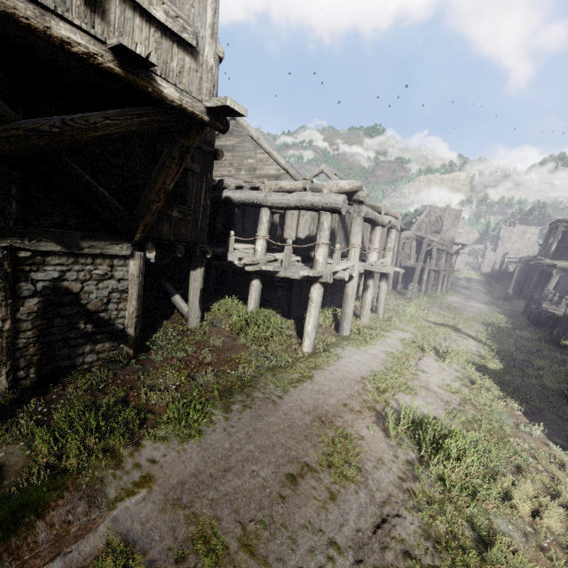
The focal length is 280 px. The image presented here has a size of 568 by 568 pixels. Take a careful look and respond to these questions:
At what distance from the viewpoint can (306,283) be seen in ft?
39.7

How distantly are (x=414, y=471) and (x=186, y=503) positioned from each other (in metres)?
3.57

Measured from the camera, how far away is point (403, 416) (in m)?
5.68

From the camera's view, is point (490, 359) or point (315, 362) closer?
point (315, 362)

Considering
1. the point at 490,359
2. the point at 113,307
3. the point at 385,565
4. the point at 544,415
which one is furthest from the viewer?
the point at 490,359

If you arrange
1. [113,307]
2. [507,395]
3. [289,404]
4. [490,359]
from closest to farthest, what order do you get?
[289,404]
[113,307]
[507,395]
[490,359]

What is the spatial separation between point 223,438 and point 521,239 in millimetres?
75162

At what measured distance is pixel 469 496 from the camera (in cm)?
448

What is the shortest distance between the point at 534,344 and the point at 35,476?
1967 centimetres

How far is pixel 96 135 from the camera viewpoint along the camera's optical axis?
4.31 m

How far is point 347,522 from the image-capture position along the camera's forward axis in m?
3.73

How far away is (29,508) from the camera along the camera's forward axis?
343cm

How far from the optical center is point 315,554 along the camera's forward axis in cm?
332

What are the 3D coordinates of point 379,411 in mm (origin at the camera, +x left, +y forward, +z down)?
(-2056, 6121, 2745)

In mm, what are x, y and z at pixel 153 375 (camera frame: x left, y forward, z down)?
(2881, 6293, 2035)

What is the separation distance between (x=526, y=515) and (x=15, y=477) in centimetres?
748

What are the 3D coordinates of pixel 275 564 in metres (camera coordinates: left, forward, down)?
(0.09, 3.18, 3.13)

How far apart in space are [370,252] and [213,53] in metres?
9.37

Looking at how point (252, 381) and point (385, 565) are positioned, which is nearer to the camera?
point (385, 565)

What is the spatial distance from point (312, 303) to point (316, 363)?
1.88 m

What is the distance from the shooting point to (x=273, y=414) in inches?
219

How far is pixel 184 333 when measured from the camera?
8.86 m

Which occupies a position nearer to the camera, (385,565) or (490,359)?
(385,565)
